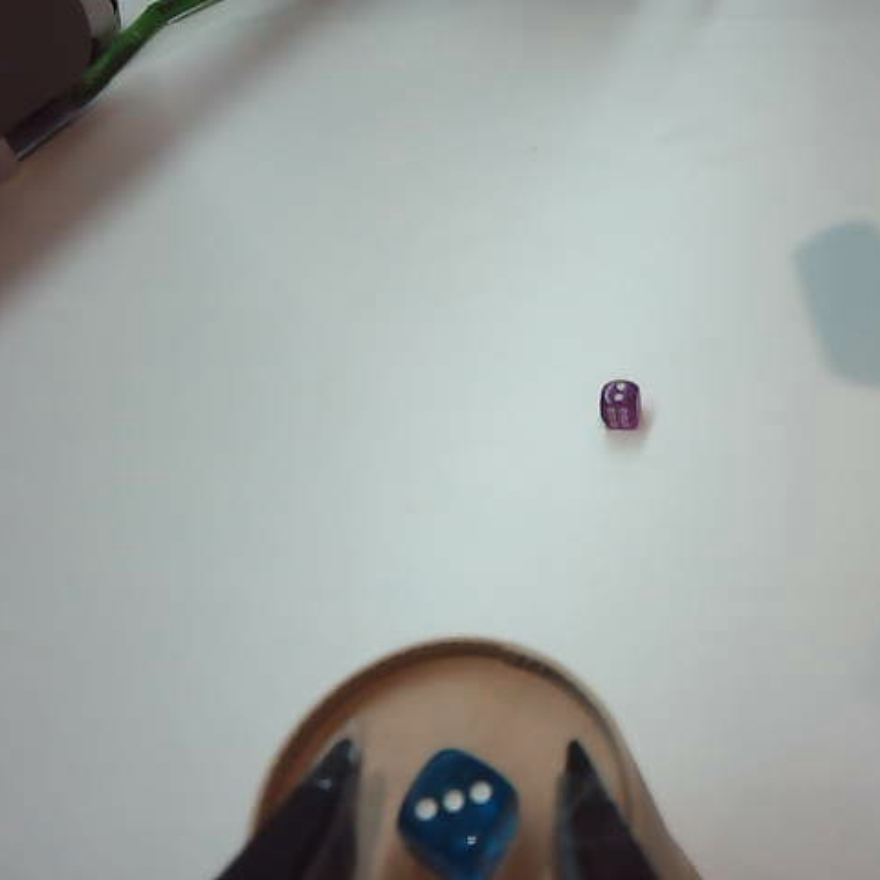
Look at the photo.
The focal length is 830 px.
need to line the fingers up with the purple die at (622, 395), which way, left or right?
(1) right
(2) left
(1) right
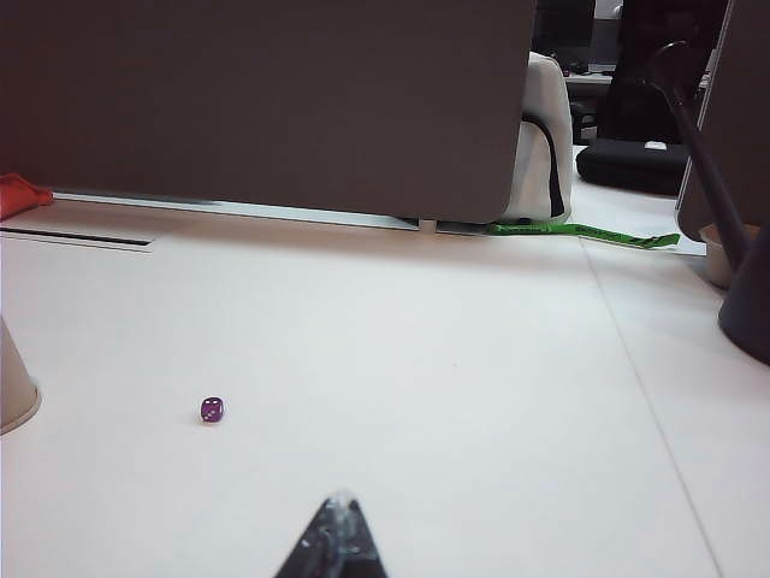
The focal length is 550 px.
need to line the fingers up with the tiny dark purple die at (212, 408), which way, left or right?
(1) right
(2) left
(2) left
